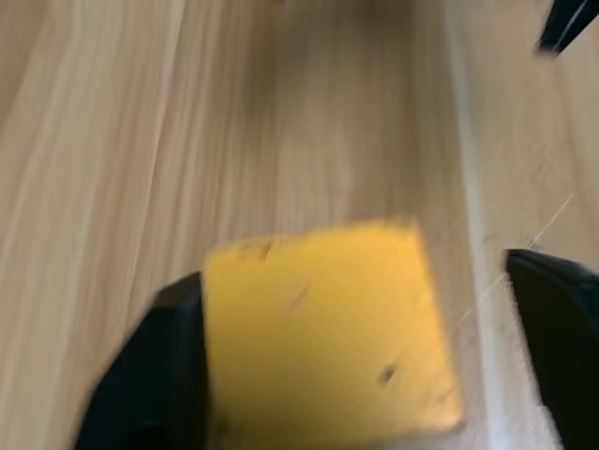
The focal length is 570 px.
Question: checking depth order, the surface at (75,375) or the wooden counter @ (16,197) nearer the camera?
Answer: The surface at (75,375).

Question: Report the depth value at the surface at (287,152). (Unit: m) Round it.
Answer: Approx. 0.26 m.

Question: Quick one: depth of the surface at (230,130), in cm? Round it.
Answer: Approx. 27 cm.

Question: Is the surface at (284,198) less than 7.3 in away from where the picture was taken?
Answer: No.

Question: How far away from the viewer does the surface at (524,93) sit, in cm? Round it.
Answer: Approx. 26 cm.

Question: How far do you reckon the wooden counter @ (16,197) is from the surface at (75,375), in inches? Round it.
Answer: Approx. 4 in.

